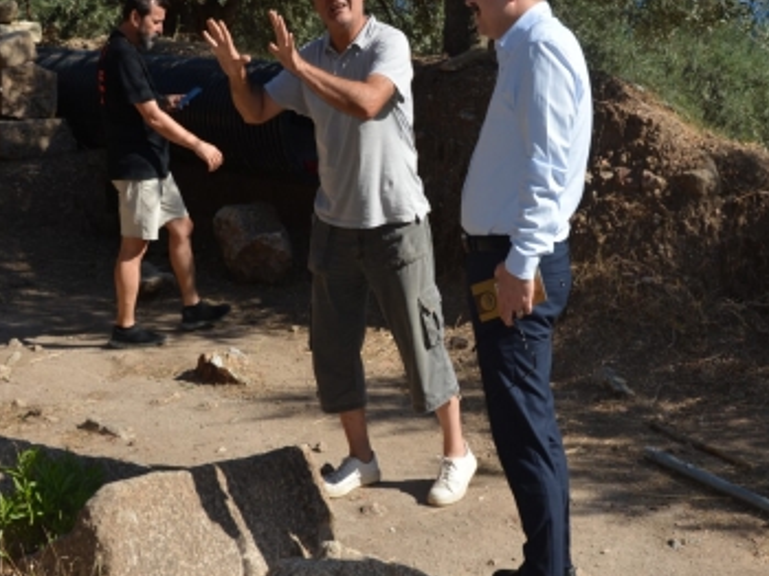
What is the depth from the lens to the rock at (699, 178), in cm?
752.7
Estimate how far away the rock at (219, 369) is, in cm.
666.4
